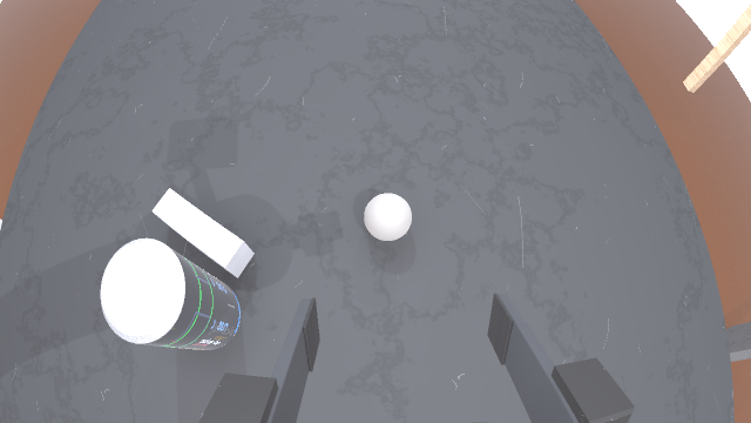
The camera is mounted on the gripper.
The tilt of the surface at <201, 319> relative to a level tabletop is 90°.
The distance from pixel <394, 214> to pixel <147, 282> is 20 cm.
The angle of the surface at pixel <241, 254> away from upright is 1°.
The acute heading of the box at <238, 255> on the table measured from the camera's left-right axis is 30°.
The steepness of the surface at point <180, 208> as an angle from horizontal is 0°.
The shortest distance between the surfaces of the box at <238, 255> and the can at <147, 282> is 1 cm.
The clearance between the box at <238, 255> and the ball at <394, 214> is 10 cm.
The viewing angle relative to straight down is 24°.
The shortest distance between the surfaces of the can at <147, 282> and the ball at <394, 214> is 13 cm.
